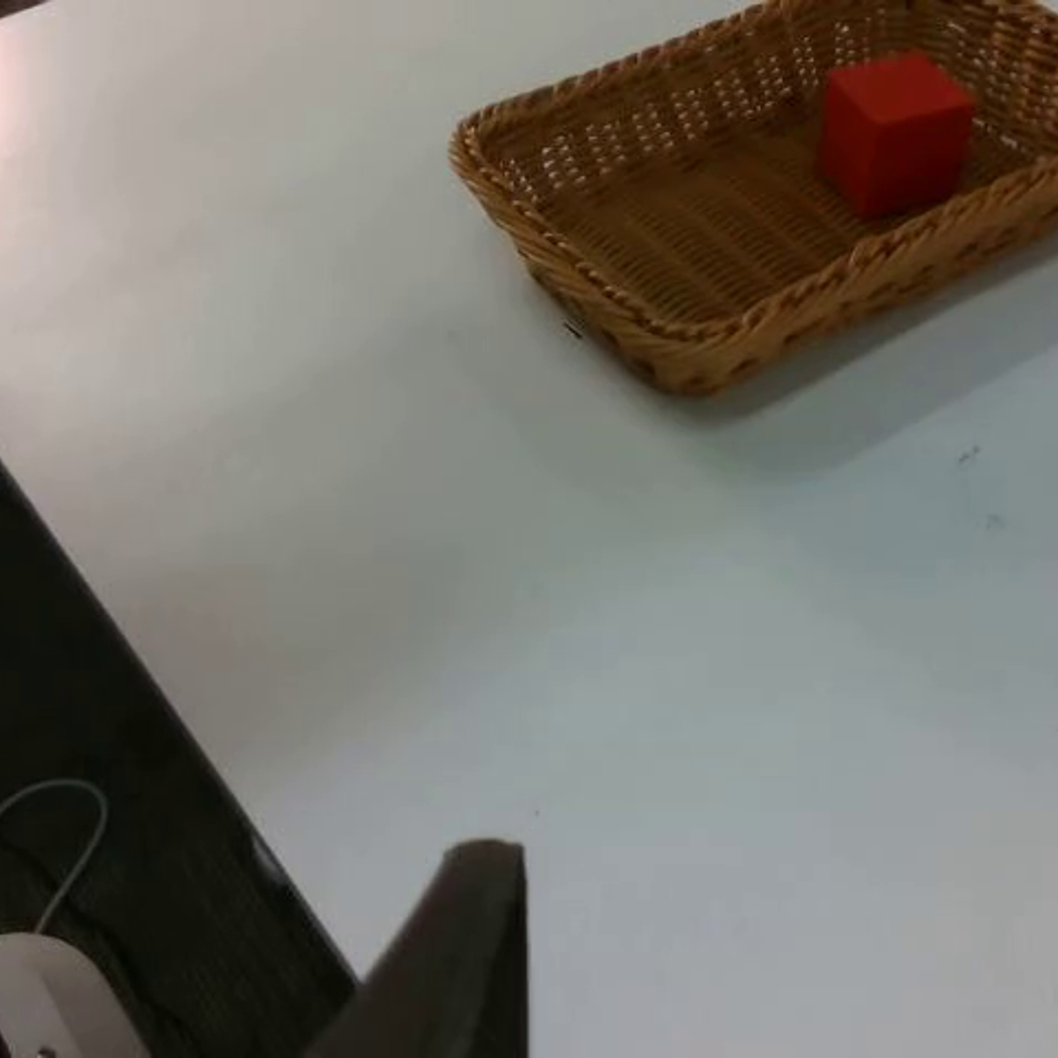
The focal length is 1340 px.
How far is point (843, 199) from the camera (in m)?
0.643
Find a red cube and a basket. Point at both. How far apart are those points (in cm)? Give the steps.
Red cube: at (895, 142), depth: about 60.2 cm
Basket: at (655, 188), depth: about 66.4 cm
Difference across the image: about 10.3 cm
Depth difference = 66.4 - 60.2 = 6.2 cm
Distance = sqrt(difference across the image^2 + depth difference^2) = sqrt(10.3^2 + 6.2^2) = 12.0 cm
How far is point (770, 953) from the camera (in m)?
0.407
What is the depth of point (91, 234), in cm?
67.9
